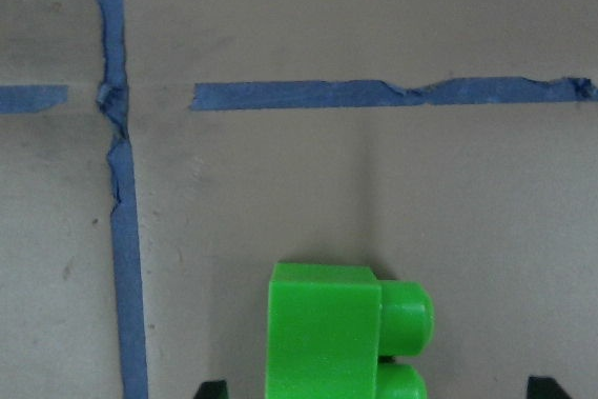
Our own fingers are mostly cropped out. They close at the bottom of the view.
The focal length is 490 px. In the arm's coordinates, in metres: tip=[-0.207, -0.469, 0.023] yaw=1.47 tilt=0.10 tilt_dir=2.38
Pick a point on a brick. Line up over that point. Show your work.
Brick: at (325, 377)
Spot straight below the gripper: (372, 385)
Gap right in the image: about -0.015 m
Gap up in the image: about 0.003 m
Image right, in the arm's axes = (cos(yaw), sin(yaw)) = (cos(1.47), sin(1.47)) = (0.101, 0.995)
Image up, in the arm's axes = (-sin(yaw), cos(yaw)) = (-0.995, 0.101)
Move = gap right * image right + gap up * image up = -0.015 * (0.101, 0.995) + 0.003 * (-0.995, 0.101) = (-0.005, -0.015) m
Target = tip + move = (-0.207, -0.469) + (-0.005, -0.015) = (-0.212, -0.484) m
Distance to move = sqrt((-0.005)^2 + (-0.015)^2) = 0.016 m
Lined up to begin with (within 0.02 m)? 0.016 < 0.02, so yes
